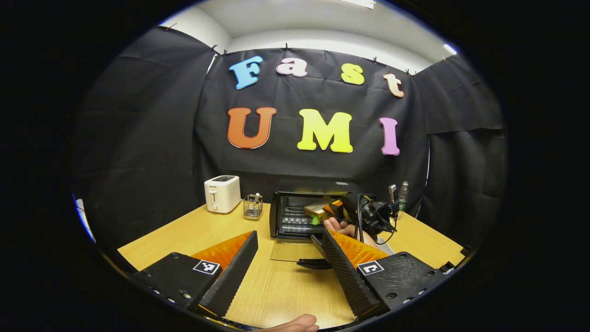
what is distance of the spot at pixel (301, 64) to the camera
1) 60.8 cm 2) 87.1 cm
2)
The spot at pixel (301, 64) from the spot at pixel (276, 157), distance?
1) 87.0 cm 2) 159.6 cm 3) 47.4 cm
1)
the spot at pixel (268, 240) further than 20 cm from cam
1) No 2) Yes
2)
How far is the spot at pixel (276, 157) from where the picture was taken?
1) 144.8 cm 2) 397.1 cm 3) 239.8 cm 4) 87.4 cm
4)
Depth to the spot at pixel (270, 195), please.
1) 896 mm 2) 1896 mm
1)
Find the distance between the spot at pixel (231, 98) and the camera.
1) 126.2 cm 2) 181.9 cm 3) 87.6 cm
3)
